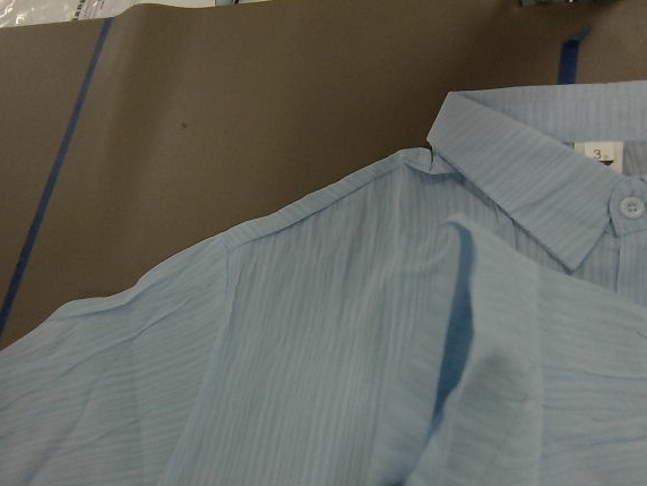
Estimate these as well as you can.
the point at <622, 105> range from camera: 12.2 in.
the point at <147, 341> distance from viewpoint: 14.4 in.
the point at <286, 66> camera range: 16.1 in.
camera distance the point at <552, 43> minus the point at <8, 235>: -4.3 in.
